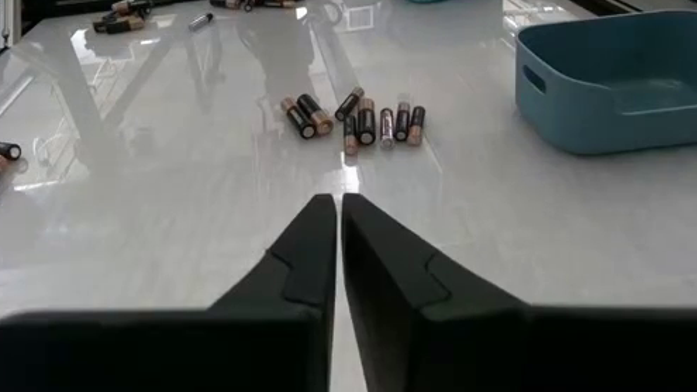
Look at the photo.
From the tips of the fingers, how far forward along the approach axis is the teal bin near (x=631, y=79)? Reply in plain English. -> The along-axis distance from the fingertips to the teal bin near (x=631, y=79) works out to 0.278 meters.
With respect to the gripper, is the teal bin near (x=631, y=79) located on the left or on the right? Reply in plain English. -> The lateral correction needed for the teal bin near (x=631, y=79) is to the right.
